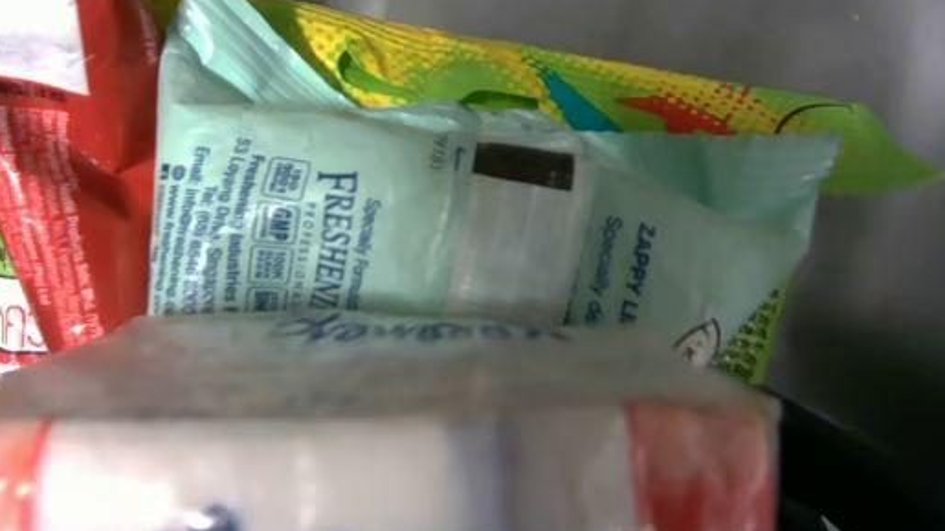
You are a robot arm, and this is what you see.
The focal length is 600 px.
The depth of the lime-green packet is 3.4in.
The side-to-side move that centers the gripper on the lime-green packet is 0.2in to the left.
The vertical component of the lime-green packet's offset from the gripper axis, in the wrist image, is 2.1in up.
